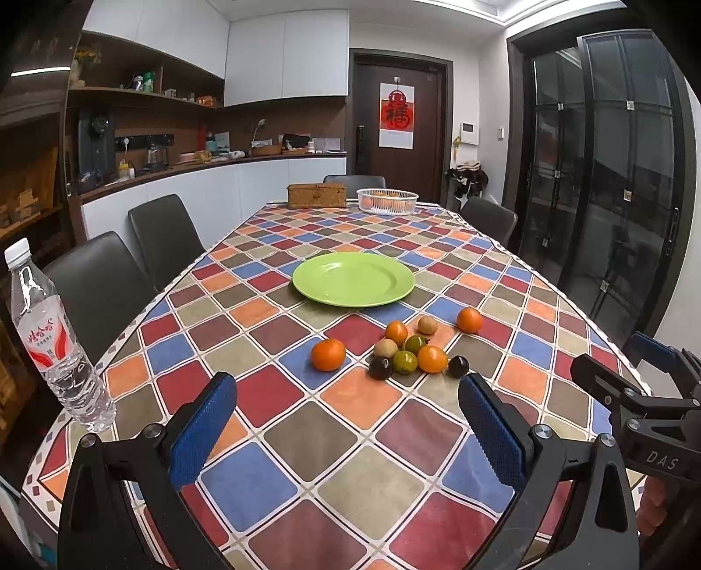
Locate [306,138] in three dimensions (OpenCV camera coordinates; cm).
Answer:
(-36.0, -137.4, 201.0)

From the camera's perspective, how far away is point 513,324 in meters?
0.389

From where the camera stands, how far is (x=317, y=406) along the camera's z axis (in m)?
0.262

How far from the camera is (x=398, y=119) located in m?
2.134

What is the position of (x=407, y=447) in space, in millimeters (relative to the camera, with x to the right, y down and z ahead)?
(55, 138, 219)

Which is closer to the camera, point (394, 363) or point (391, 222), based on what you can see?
point (394, 363)

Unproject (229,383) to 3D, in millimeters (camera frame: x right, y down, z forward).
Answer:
(-49, 36, 101)

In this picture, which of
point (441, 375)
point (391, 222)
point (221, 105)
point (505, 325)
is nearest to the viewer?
point (441, 375)

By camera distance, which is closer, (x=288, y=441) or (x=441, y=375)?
(x=288, y=441)

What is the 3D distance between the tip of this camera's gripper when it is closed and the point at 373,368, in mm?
172

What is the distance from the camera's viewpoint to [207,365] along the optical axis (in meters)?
0.302

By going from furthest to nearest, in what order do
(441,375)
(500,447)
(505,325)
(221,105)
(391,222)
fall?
(221,105), (391,222), (505,325), (441,375), (500,447)

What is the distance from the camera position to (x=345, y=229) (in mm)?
811

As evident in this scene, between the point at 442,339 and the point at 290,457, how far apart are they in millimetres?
253

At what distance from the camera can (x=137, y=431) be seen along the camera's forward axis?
200mm

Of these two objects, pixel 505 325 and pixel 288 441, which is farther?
pixel 505 325

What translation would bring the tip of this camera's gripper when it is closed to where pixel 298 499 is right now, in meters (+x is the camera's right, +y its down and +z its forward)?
(-0.040, 0.129, 0.042)

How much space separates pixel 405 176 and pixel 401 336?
8.151ft

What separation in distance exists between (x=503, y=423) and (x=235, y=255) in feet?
2.202

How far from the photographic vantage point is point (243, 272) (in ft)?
1.774

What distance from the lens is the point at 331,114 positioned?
1.947m

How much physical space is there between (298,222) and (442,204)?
195.6 cm

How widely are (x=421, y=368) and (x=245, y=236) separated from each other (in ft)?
2.197

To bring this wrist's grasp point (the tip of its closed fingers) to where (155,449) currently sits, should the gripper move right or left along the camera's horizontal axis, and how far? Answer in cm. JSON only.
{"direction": "left", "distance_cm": 5.5}

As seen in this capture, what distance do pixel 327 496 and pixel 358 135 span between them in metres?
2.653

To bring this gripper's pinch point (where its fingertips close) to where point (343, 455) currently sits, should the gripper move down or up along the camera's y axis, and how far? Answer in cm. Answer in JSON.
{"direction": "down", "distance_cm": 10.6}

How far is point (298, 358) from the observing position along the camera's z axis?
325 millimetres
